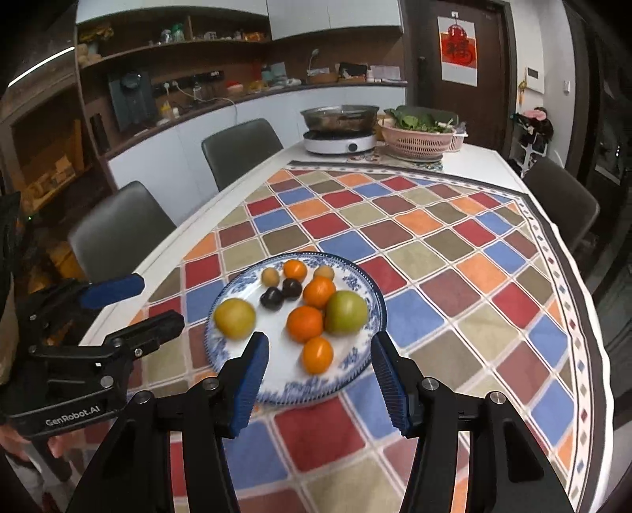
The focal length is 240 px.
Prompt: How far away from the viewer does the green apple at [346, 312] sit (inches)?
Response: 9.5 inches

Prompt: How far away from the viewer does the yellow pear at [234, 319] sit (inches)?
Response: 9.9 inches

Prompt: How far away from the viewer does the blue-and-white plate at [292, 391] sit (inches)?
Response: 8.5 inches

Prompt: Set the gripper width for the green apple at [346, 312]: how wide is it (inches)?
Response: 1.8 inches

